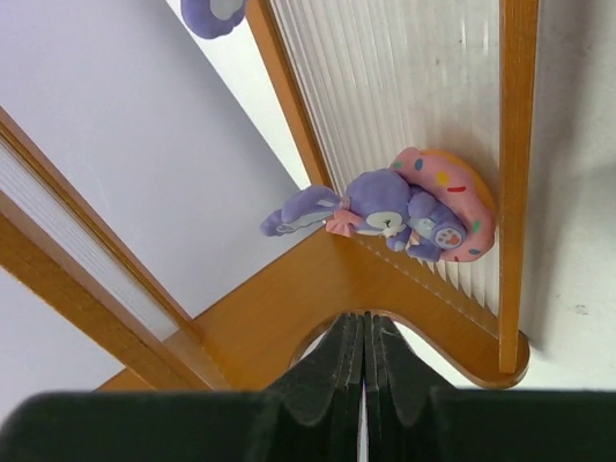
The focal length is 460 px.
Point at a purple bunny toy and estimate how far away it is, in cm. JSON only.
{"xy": [386, 206], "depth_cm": 19.8}
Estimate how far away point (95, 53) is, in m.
0.441
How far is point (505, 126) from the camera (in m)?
0.148
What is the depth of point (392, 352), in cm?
10.1
